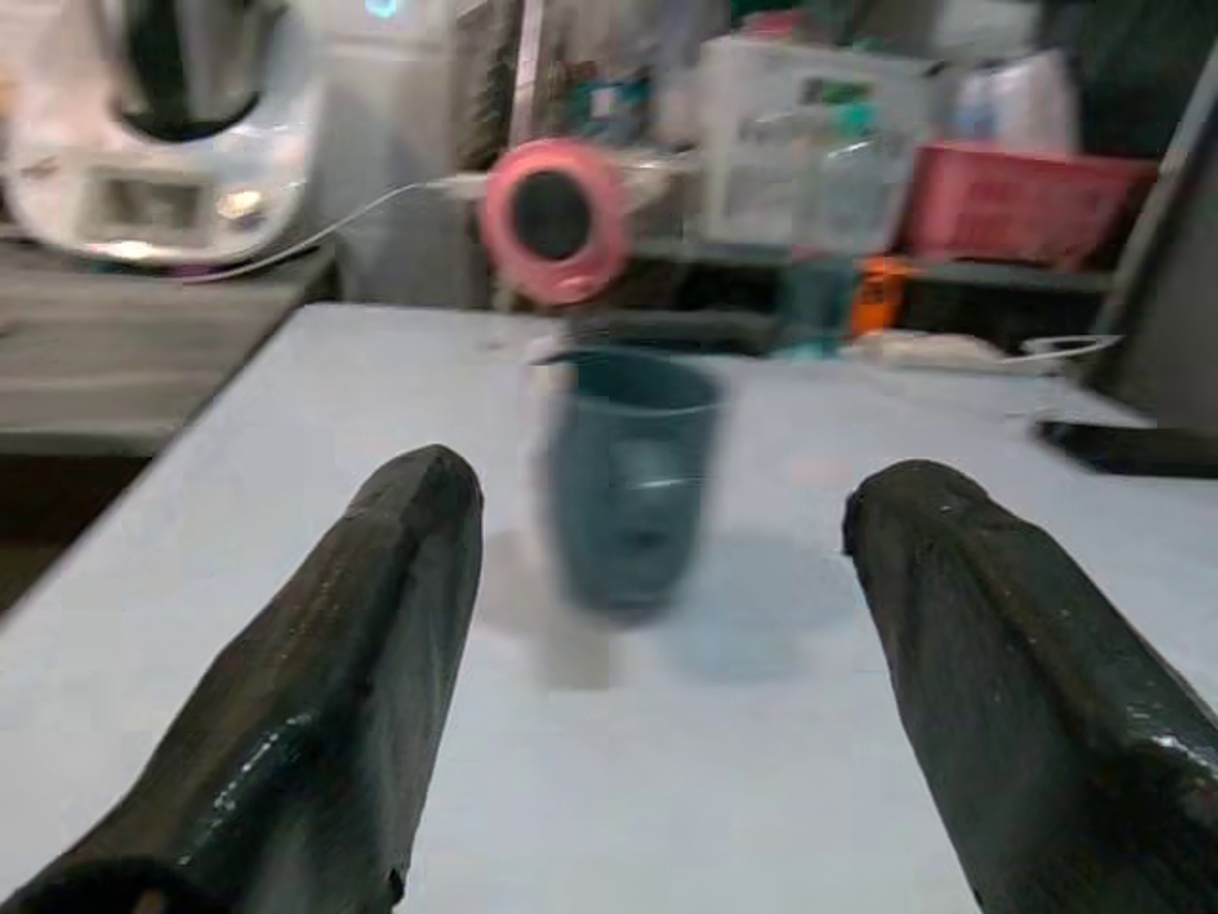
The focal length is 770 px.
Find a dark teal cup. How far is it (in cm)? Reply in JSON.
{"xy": [630, 473], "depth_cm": 26.2}
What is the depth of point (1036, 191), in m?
0.860
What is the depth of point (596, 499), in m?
0.275
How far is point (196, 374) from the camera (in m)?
0.559
